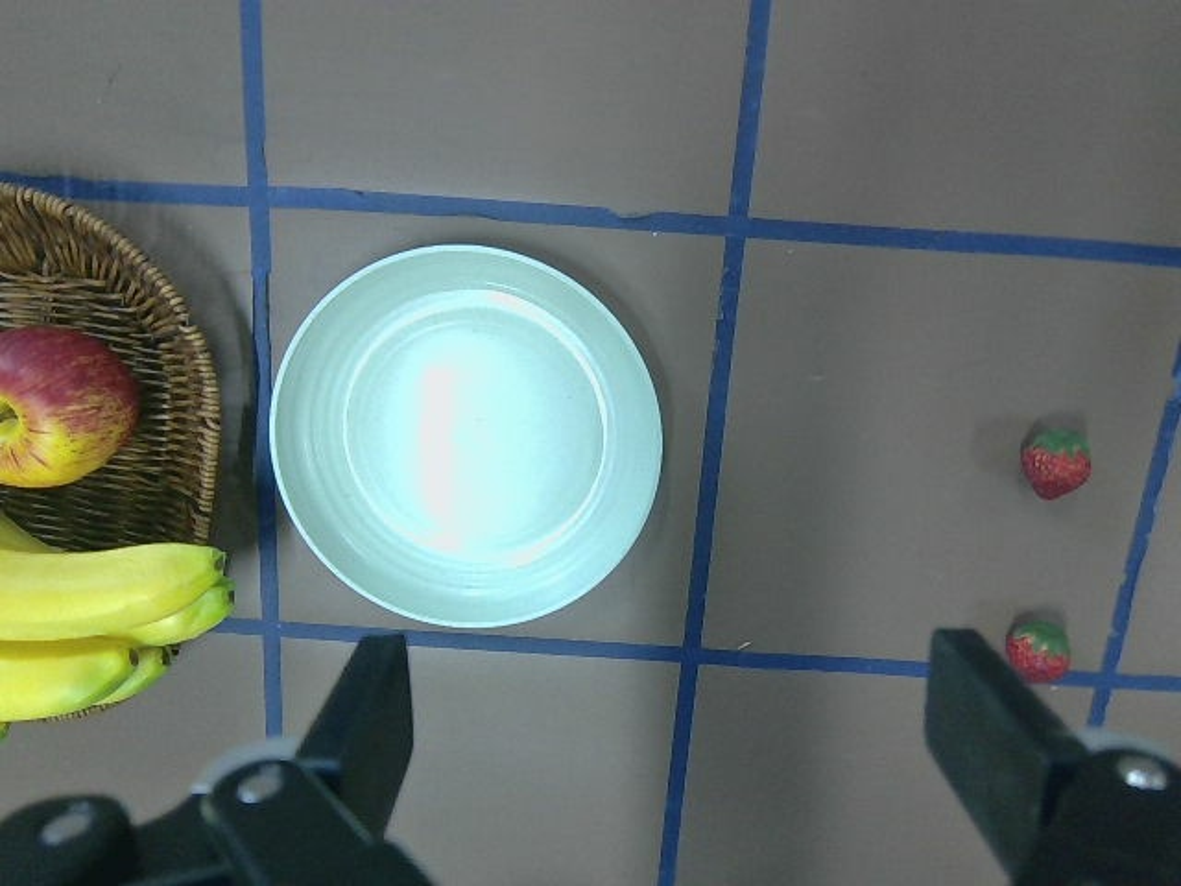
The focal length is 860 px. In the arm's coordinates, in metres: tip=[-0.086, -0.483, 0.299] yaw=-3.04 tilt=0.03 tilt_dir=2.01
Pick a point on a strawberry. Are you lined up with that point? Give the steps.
Strawberry: at (1056, 460)
Spot straight below the gripper: (635, 387)
Error right in the image ~ 0.210 m
Error up in the image ~ -0.041 m
Image right, in the arm's axes = (cos(yaw), sin(yaw)) = (cos(-3.04), sin(-3.04)) = (-0.995, -0.101)
Image up, in the arm's axes = (-sin(yaw), cos(yaw)) = (0.101, -0.995)
Move = error right * image right + error up * image up = 0.210 * (-0.995, -0.101) + (-0.041) * (0.101, -0.995) = (-0.213, 0.020) m
New position = tip + move = (-0.086, -0.483) + (-0.213, 0.020) = (-0.299, -0.463) m
Length of the move = sqrt((-0.213)**2 + 0.020**2) = 0.214 m
Lined up (within 0.02 m)? 0.214 >= 0.02, so no
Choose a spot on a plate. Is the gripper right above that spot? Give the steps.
Plate: at (465, 410)
Spot straight below the gripper: (635, 387)
Error right in the image ~ -0.088 m
Error up in the image ~ -0.012 m
Image right, in the arm's axes = (cos(yaw), sin(yaw)) = (cos(-3.04), sin(-3.04)) = (-0.995, -0.101)
Image up, in the arm's axes = (-sin(yaw), cos(yaw)) = (0.101, -0.995)
Move = error right * image right + error up * image up = -0.088 * (-0.995, -0.101) + (-0.012) * (0.101, -0.995) = (0.086, 0.021) m
New position = tip + move = (-0.086, -0.483) + (0.086, 0.021) = (0.000, -0.462) m
Length of the move = sqrt(0.086**2 + 0.021**2) = 0.089 m
Lined up (within 0.02 m)? 0.089 >= 0.02, so no
